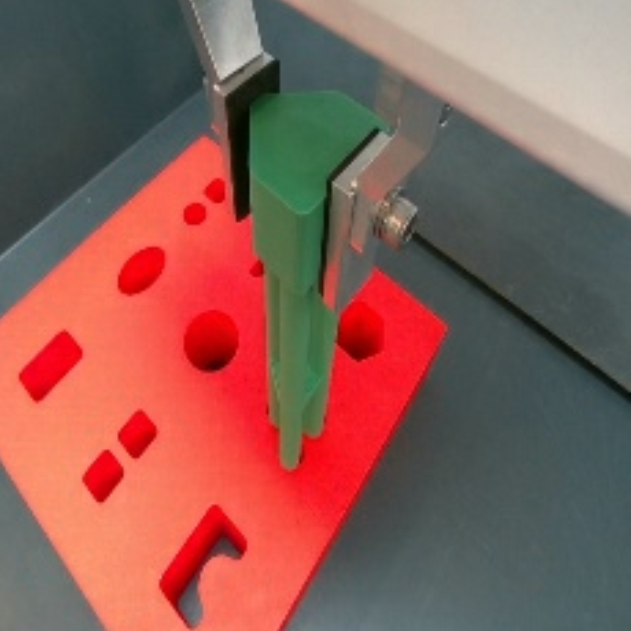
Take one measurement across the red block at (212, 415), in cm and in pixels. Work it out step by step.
Real span ~ 22.6 cm
Edge pixels: (66, 258), (329, 542)
Span in pixels = sqrt((329 - 66)**2 + (542 - 258)**2) = 387 px
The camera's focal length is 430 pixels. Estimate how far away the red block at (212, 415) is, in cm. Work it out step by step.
Distance = focal length * real span / span in pixels = 430 * 22.6 / 387 = 25.1 cm
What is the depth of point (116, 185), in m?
0.406
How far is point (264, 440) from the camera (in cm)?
24.5
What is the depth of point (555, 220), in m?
0.313
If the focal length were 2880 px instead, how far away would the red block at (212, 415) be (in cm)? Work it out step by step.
Distance = focal length * real span / span in pixels = 2880 * 22.6 / 387 = 168.2 cm
